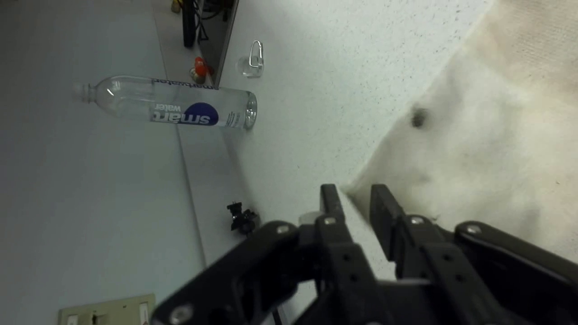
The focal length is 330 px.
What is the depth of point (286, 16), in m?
0.529
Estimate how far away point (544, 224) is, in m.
0.210
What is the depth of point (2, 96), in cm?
74.8
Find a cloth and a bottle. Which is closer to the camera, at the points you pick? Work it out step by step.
Cloth: at (474, 160), depth ≈ 25.1 cm
Bottle: at (151, 99), depth ≈ 54.6 cm
Depths: 25.1 < 54.6
Answer: cloth
